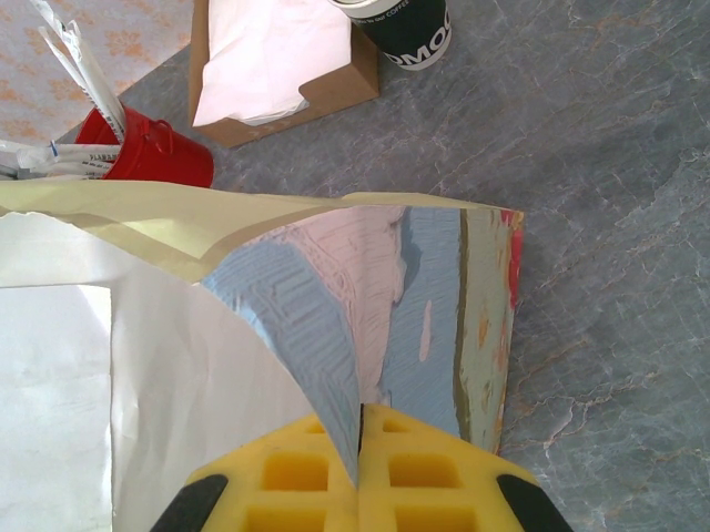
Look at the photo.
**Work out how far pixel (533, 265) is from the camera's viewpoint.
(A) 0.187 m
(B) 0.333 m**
B

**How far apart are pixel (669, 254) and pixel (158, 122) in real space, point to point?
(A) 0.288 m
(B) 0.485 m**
B

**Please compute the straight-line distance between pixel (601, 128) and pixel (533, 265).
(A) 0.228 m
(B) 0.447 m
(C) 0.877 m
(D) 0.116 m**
D

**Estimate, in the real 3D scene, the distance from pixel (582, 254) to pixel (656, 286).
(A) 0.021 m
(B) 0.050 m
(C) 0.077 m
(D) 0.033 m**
B

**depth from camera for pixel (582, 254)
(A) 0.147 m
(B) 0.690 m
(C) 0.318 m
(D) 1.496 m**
C

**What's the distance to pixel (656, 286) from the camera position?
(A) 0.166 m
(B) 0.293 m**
B

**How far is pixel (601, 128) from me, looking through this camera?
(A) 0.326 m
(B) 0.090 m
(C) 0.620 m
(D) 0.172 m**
A

